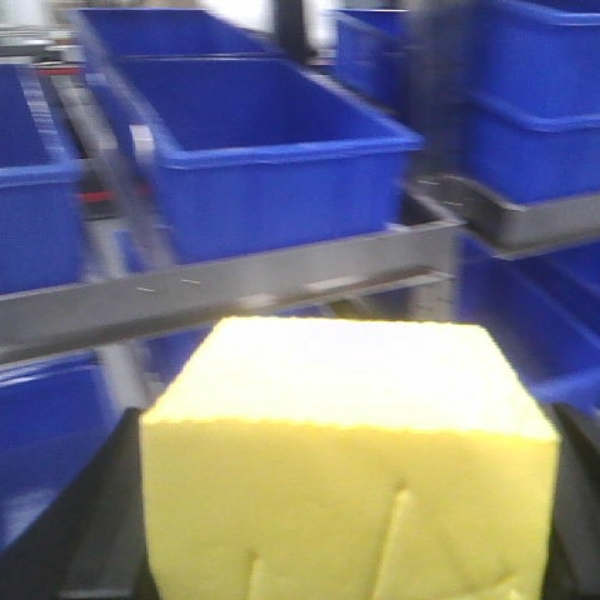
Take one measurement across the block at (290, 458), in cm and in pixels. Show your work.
Actual size ≈ 5.2 cm
Edge pixels: (143, 458), (556, 458)
Size in the image = 556 − 143 = 413 px
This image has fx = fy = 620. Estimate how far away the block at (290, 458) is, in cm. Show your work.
Distance = focal length × actual size ÷ size in the image = 620 × 5.2 ÷ 413 = 7.8 cm
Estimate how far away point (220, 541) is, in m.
0.08
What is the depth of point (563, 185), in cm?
106.5
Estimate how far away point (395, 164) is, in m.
0.89
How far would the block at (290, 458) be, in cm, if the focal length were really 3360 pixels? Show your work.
Distance = focal length × actual size ÷ size in the image = 3360 × 5.2 ÷ 413 = 42.3 cm
